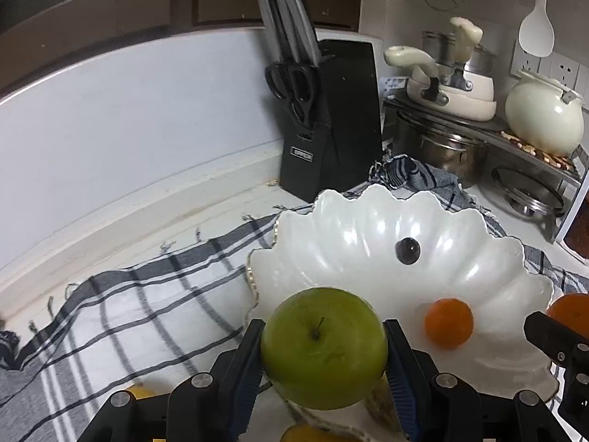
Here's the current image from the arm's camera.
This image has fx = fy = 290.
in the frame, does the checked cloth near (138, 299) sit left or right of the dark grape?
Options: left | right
left

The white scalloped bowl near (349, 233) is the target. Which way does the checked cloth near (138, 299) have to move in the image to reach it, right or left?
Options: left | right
right

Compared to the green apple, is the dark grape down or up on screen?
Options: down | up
up

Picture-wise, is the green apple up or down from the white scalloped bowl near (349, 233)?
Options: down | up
down

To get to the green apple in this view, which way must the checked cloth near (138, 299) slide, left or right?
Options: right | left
right

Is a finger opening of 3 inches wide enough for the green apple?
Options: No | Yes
Yes

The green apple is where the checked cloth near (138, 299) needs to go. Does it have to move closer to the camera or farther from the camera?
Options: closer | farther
closer

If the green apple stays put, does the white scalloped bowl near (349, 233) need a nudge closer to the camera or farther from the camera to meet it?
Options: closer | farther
closer

